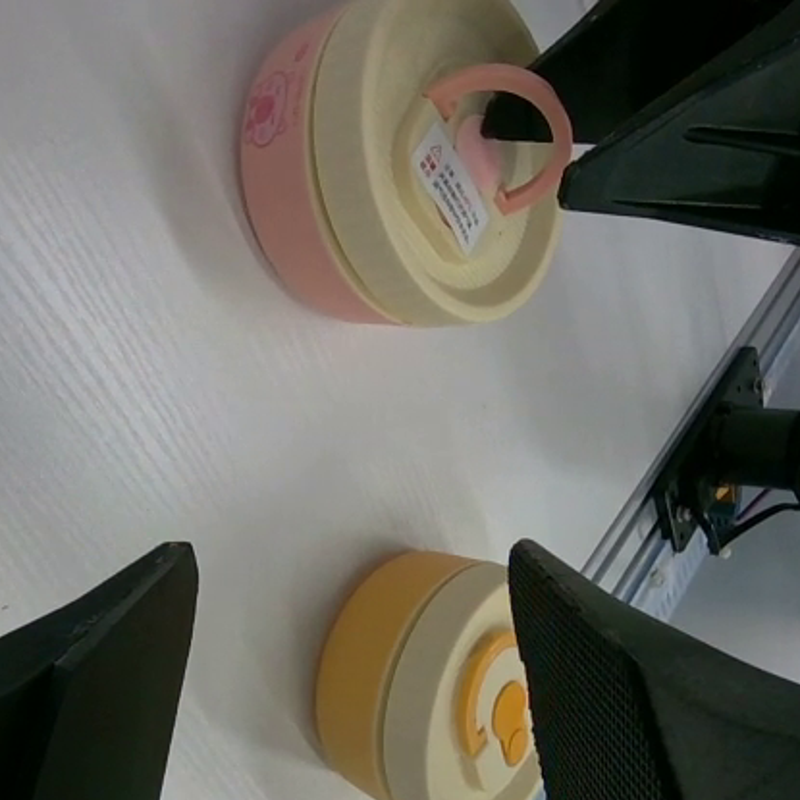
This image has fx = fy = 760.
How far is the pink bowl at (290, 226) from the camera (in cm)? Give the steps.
Physical size: about 9.5 cm
Edge pixels: (282, 41), (329, 314)
Apparent size = sqrt((329 - 282)^2 + (314 - 41)^2) = 277 px
Distance = focal length * physical size / apparent size = 760 * 9.5 / 277 = 26.1 cm
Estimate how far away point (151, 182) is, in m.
0.244
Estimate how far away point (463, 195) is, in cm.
25.4
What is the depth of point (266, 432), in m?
0.291
